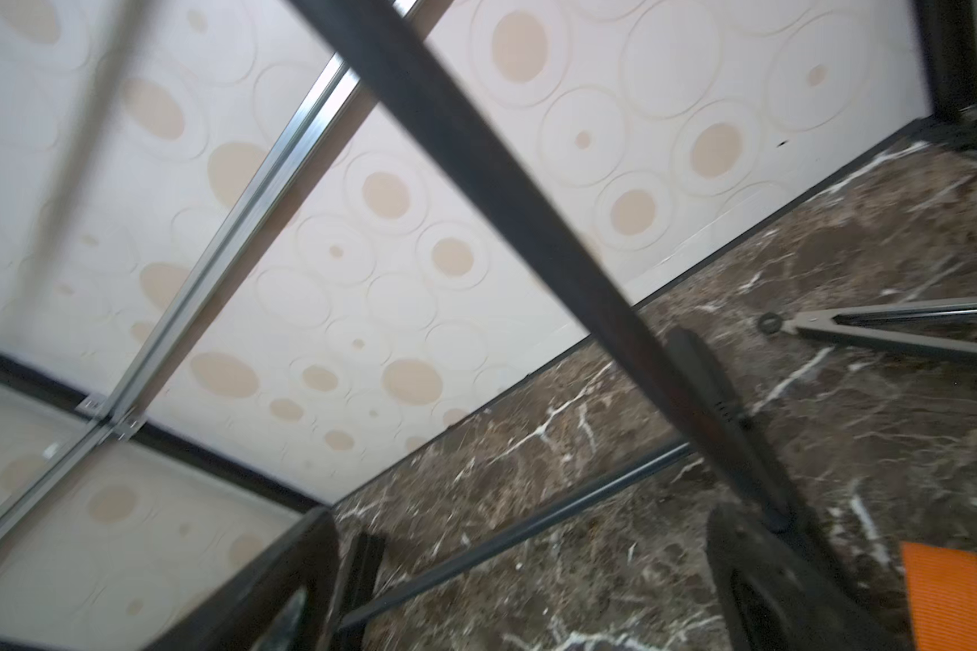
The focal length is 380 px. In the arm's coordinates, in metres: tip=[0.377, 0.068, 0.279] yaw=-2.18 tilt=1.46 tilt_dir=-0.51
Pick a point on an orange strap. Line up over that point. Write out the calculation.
Orange strap: at (957, 621)
Going straight down, the gripper lands: below the image
Error right in the image ≈ 0.073 m
Error up in the image ≈ 0.017 m
Image right, in the arm's axes = (cos(yaw), sin(yaw)) = (cos(-2.18), sin(-2.18)) = (-0.572, -0.820)
Image up, in the arm's axes = (-sin(yaw), cos(yaw)) = (0.820, -0.572)
Move = error right × image right + error up × image up = 0.073 × (-0.572, -0.820) + 0.017 × (0.820, -0.572) = (-0.028, -0.070) m
Goal = tip + move = (0.377, 0.068) + (-0.028, -0.070) = (0.349, -0.002) m
Distance to move = √((-0.028)² + (-0.070)²) = 0.075 m
Lined up before moving (within 0.02 m)? 0.075 ≥ 0.02, so no
